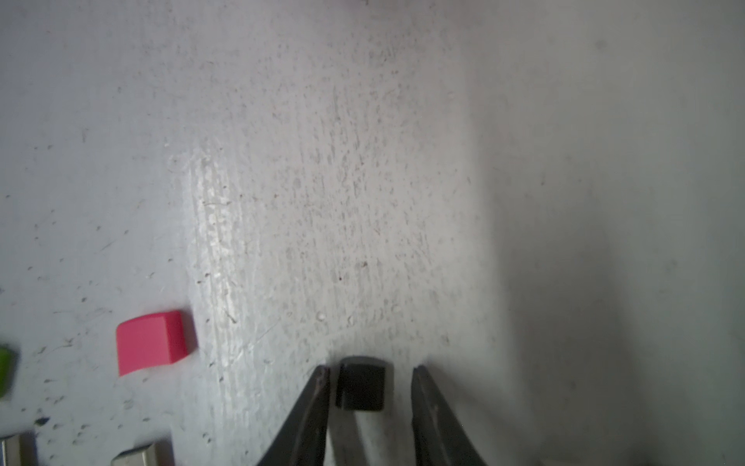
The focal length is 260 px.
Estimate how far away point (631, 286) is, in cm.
10.4
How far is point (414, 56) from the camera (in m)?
0.11
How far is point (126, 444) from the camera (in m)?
0.10
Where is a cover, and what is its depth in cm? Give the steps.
Pixel: (360, 386)
Endpoints: (336, 382), (384, 385)
Apparent size = √((384 - 336)² + (385 - 382)²) = 48 px
True size ≈ 1.7 cm
Depth = focal length · true size / apparent size = 260 · 1.7 / 48 = 9.2 cm
